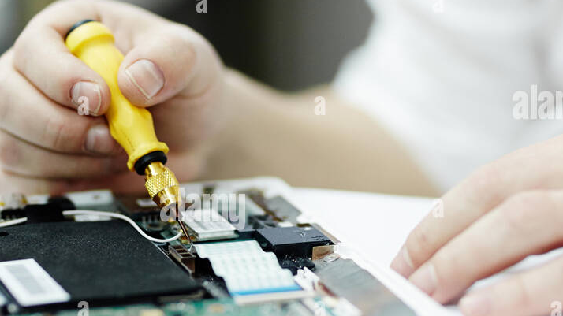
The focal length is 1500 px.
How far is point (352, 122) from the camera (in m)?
1.087
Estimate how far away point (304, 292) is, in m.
0.654
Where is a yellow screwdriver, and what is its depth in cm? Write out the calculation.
Position in the image: (128, 118)
Opposite edges: (80, 22), (189, 241)
Size in pixels = √((189 − 80)² + (241 − 22)²) = 245 px
Real size ≈ 12.5 cm
Distance = focal length × real size / size in pixels = 1500 × 12.5 / 245 = 76.5 cm
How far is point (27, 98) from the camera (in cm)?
80.5
